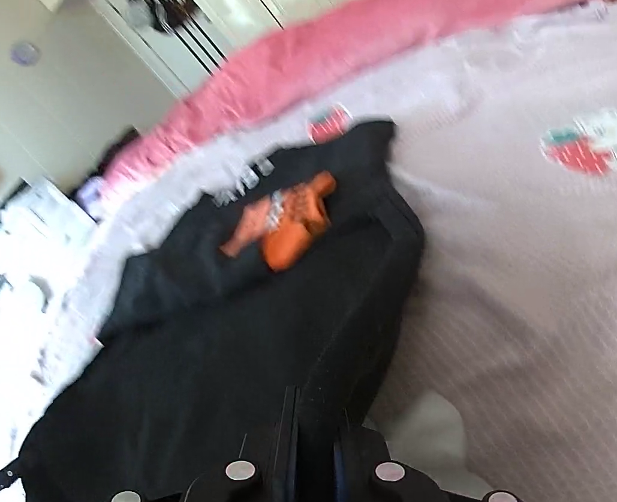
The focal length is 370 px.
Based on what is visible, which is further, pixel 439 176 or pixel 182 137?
pixel 182 137

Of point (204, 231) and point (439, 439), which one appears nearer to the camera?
point (439, 439)

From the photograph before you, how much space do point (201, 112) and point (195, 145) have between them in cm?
8.2

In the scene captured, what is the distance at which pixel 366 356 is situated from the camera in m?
0.152

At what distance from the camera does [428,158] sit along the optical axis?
0.990 ft

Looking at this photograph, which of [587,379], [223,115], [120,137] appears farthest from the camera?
[120,137]

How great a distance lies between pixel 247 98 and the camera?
669mm

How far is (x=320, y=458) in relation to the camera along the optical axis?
0.088 metres

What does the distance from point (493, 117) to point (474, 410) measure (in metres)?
0.266

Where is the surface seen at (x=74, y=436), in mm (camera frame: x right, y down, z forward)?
(-229, 168, 267)

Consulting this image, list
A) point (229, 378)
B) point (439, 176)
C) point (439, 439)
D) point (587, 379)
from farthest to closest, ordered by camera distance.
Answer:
point (439, 176) → point (229, 378) → point (439, 439) → point (587, 379)

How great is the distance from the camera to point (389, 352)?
176 mm

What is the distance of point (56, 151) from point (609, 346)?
275.7 centimetres

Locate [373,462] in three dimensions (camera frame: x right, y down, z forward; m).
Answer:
(0.016, 0.050, 0.076)

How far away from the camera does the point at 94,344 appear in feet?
1.451

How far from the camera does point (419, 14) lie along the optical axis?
1.435 ft

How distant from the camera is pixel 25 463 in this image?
9.32 inches

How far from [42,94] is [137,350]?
275.1 cm

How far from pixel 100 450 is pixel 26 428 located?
36.8cm

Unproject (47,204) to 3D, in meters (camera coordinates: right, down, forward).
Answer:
(-1.346, -0.297, 1.561)

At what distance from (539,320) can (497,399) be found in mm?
41

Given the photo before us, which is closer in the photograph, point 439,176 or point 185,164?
point 439,176

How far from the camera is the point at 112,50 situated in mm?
2738
